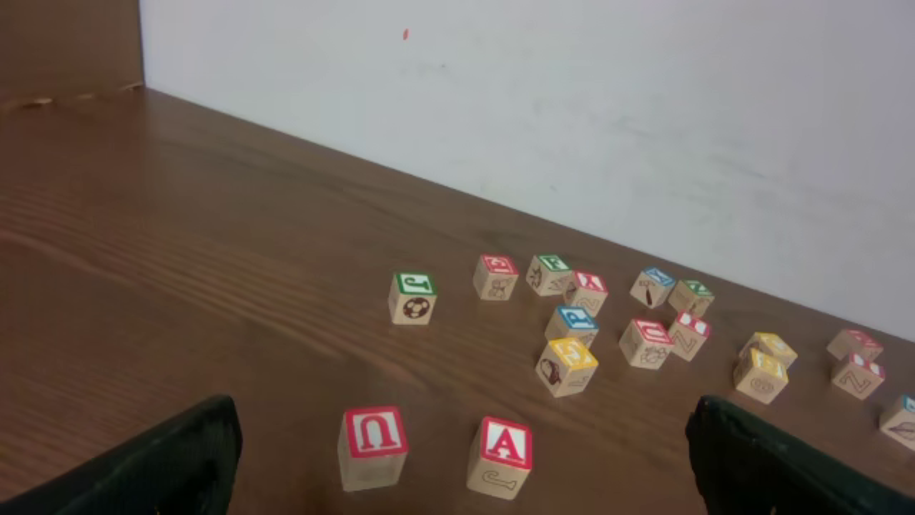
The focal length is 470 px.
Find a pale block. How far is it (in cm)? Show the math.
Position in the image: (859, 374)
Opposite edges: (849, 391), (866, 361)
Apparent size = √((866 − 849)² + (391 − 361)²) = 34 px
Actual size ≈ 3.4 cm
Depth = focal length × actual size / apparent size = 470 × 3.4 / 34 = 47.0 cm
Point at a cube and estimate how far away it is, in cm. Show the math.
Position in the image: (566, 364)
Opposite edges: (546, 348), (586, 387)
Apparent size = √((586 − 546)² + (387 − 348)²) = 56 px
Actual size ≈ 4.3 cm
Depth = focal length × actual size / apparent size = 470 × 4.3 / 56 = 36.1 cm
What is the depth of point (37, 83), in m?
0.510
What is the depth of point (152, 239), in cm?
37.5
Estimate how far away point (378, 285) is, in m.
0.404
